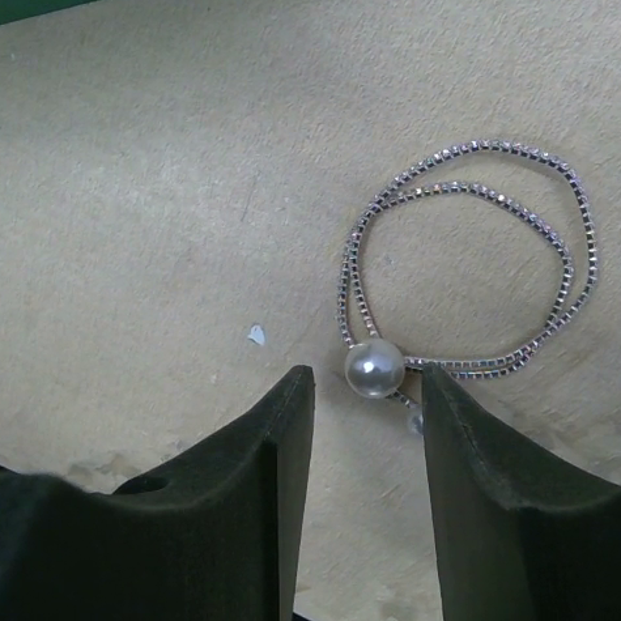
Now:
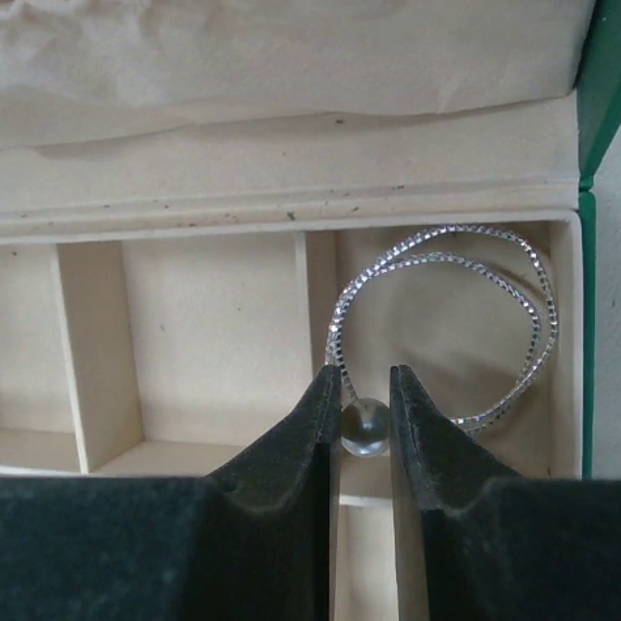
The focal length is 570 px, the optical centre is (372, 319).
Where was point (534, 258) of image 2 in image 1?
moved
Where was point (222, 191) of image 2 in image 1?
out of view
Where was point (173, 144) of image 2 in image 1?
out of view
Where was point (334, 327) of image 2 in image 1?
moved
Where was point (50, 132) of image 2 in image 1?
out of view
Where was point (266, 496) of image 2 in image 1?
on the gripper
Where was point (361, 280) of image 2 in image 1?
moved
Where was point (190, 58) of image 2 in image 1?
out of view
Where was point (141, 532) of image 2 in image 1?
on the gripper
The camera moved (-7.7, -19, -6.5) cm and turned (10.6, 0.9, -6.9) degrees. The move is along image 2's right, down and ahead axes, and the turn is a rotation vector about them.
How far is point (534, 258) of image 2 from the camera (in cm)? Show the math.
In image 1: it moved, so can't triangulate
Depth by eye ≈ 14.6 cm
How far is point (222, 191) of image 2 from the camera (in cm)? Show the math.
In image 1: out of view, so can't triangulate
Depth by eye ≈ 13.5 cm
